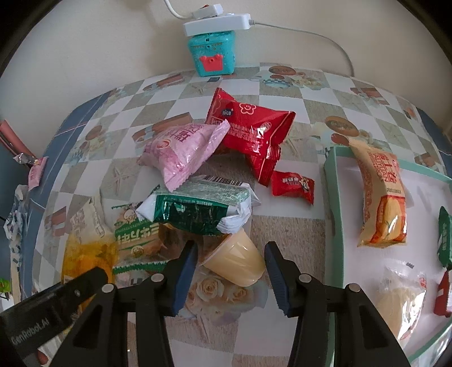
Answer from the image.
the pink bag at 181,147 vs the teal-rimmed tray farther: teal-rimmed tray
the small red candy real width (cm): 2
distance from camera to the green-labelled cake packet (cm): 13
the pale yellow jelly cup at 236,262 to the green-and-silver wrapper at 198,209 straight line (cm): 4
